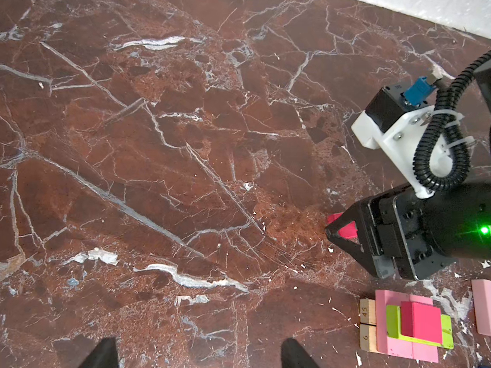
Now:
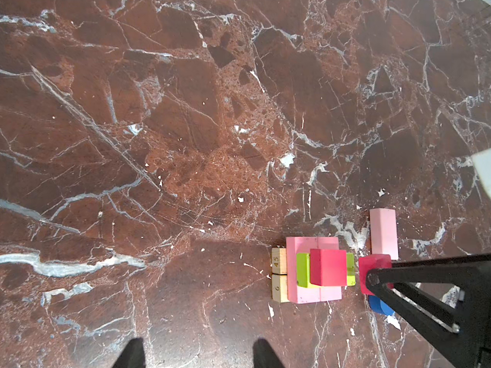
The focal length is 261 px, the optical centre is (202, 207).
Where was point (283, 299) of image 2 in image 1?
[372, 349]
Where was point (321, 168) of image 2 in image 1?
hidden
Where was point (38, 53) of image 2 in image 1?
[190, 134]
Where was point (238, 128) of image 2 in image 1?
[329, 190]
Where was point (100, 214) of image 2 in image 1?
[218, 245]
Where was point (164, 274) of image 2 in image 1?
[262, 301]
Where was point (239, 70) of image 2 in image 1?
[332, 145]
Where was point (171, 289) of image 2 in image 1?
[267, 316]
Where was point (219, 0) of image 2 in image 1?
[316, 94]
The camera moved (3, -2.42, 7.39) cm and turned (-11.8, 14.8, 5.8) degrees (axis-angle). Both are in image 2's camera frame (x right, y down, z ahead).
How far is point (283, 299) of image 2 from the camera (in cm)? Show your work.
Same point in image 1: (372, 349)
Lens distortion: small, but non-square pixels can throw off triangulation
Estimated depth: about 26.3 cm
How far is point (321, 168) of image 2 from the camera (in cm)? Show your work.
Same point in image 1: hidden, so can't triangulate
Estimated depth: about 32.0 cm
